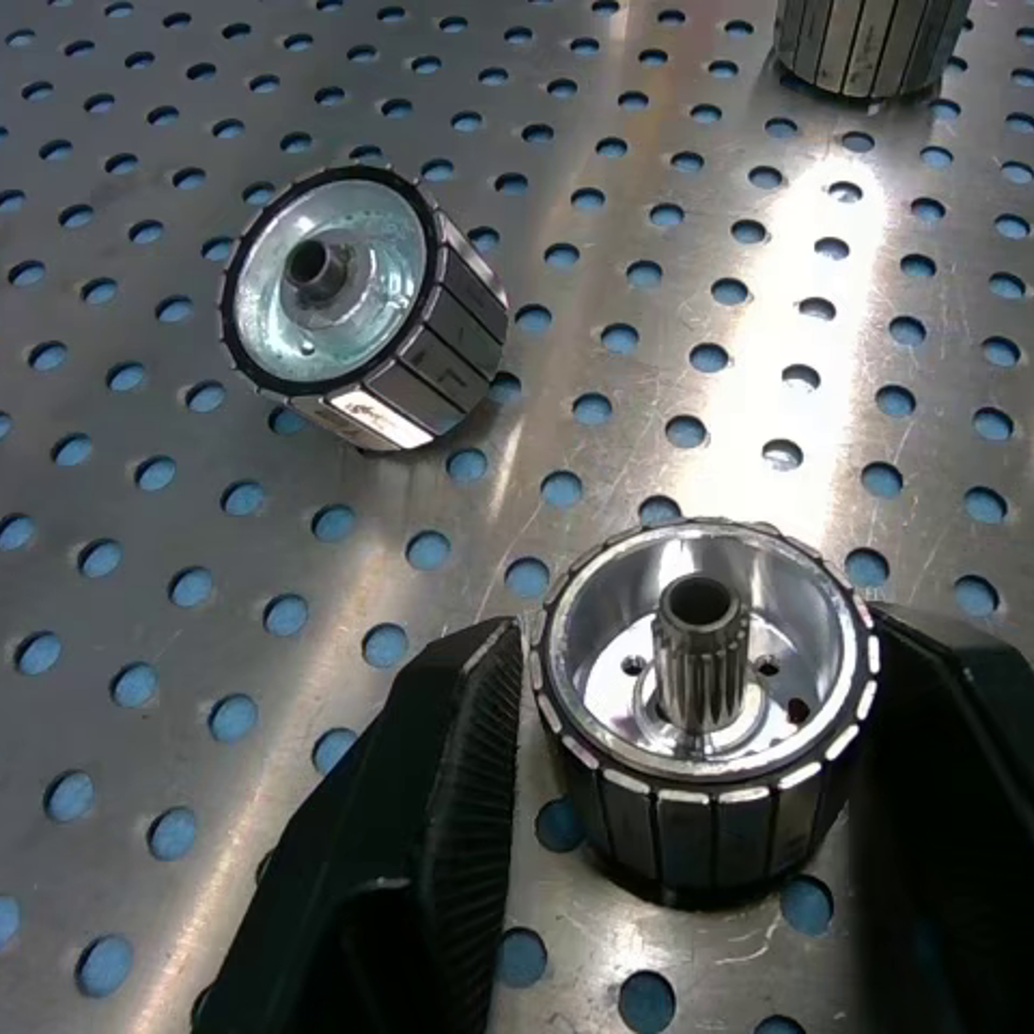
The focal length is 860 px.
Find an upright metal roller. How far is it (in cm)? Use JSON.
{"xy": [699, 714], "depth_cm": 8.9}
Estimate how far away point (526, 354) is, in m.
0.150
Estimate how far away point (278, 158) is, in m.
0.185
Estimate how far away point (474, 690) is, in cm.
9.3
